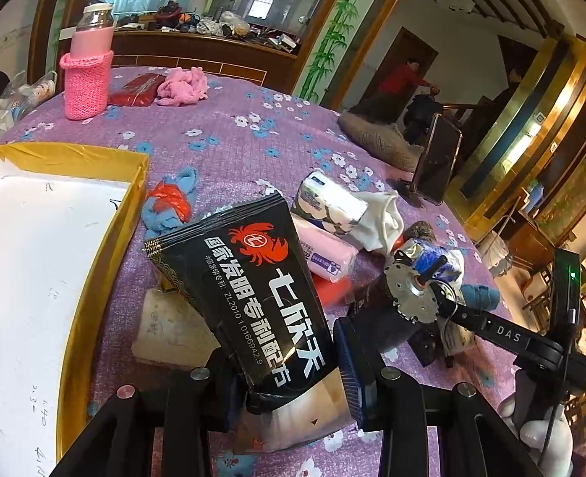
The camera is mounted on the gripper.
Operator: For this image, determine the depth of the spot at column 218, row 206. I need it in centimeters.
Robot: 24.0cm
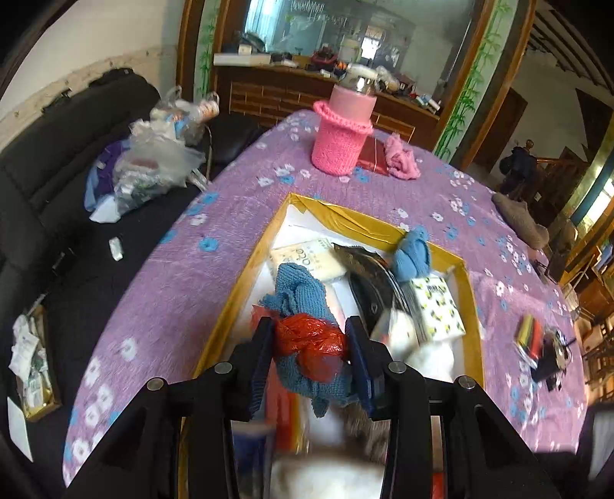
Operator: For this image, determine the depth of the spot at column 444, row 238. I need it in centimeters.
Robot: 34.1cm
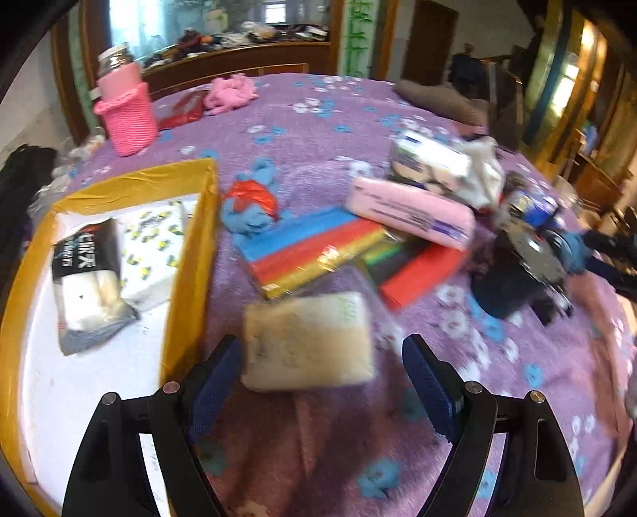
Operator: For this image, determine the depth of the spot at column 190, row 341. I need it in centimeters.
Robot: 11.5cm
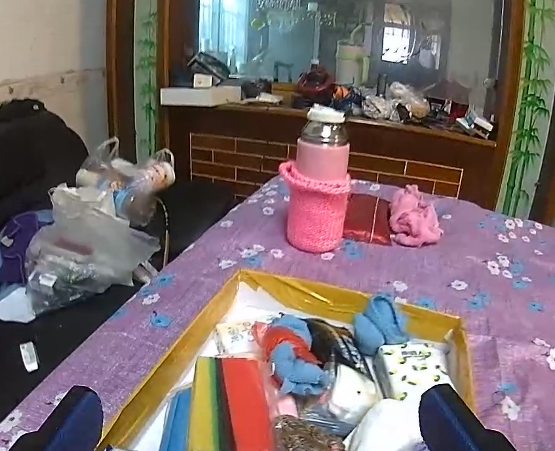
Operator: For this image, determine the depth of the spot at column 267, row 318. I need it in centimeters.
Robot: 39.0cm
